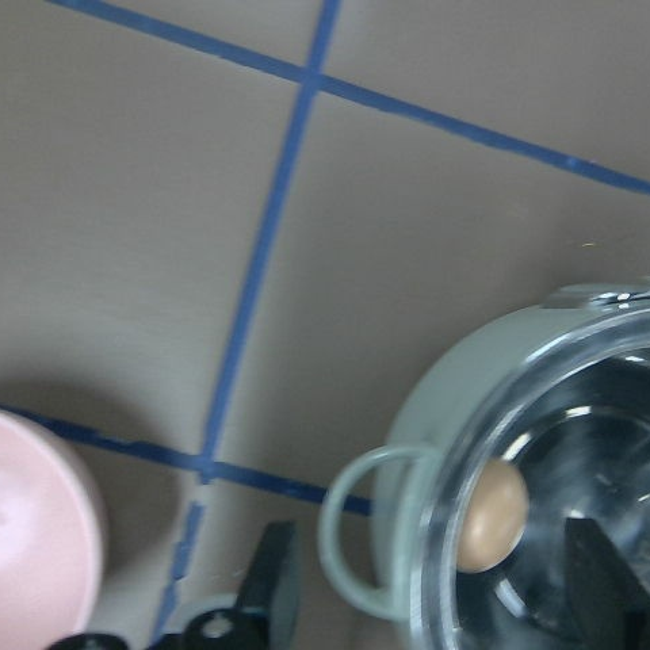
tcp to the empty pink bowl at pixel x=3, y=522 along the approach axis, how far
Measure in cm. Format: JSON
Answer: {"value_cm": 19.2}
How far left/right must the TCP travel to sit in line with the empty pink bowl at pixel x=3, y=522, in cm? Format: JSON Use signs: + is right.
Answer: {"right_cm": -22.9}
